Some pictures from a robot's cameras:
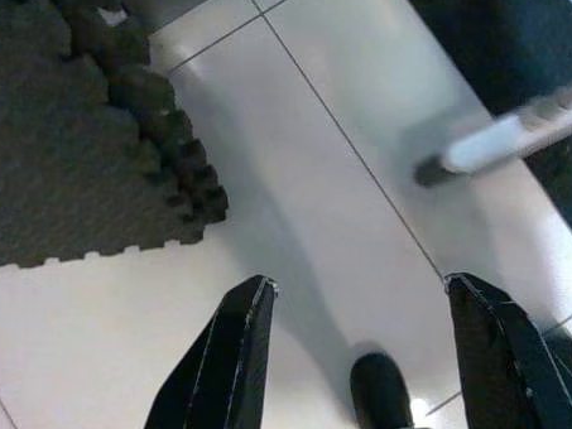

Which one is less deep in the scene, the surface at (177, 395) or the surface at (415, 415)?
The surface at (177, 395).
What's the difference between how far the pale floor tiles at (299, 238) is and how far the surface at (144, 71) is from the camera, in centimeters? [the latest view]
29.2cm.
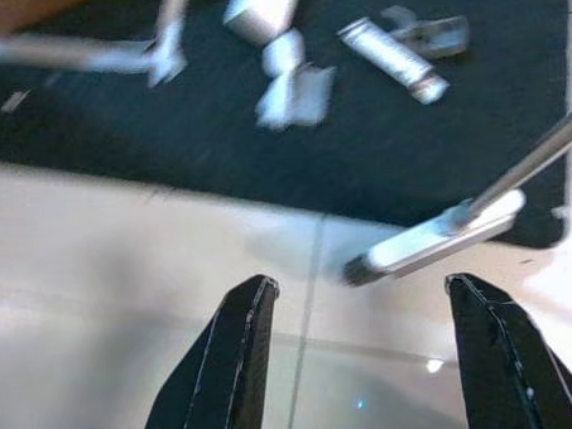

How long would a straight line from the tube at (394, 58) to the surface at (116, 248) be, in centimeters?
50.2cm.
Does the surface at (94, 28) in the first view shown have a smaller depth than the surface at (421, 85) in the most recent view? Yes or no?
Yes.
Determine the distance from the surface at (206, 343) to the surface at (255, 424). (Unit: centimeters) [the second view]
1.6cm.
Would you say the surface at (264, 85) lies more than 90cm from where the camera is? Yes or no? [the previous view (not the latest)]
No.
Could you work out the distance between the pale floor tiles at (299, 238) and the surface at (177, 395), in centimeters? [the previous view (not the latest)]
56.9cm.
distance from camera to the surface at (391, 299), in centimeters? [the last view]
71.3cm.
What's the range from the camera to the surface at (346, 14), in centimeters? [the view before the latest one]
67.2cm.
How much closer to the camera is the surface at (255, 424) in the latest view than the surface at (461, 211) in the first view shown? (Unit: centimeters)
54.3cm.
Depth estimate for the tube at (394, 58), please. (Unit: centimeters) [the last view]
76.5cm.
